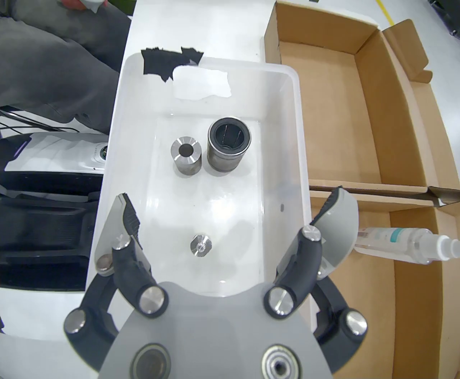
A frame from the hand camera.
Based on the photo, is the small metal stud @ <201, 246> narrow enough to grip with fingers that open to 0.014 meters?
Options: No | Yes
No
Vertical direction only, in the image: which way is the shorter metal cylinder @ <186, 156> from the small metal stud @ <201, 246>, up or down?
Options: down | up
up
